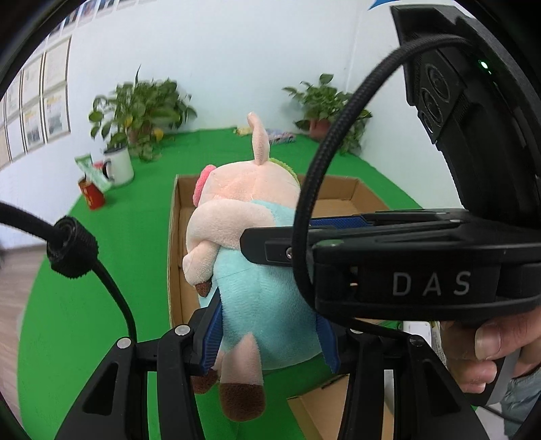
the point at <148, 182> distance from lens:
0.503 m
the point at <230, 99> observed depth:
0.838 m
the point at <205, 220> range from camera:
0.116 m
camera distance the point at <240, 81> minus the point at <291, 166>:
0.104 m
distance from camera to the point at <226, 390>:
0.088 m
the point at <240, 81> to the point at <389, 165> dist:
0.815 m
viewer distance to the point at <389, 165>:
0.836 m
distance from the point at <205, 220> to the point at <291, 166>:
0.617 m
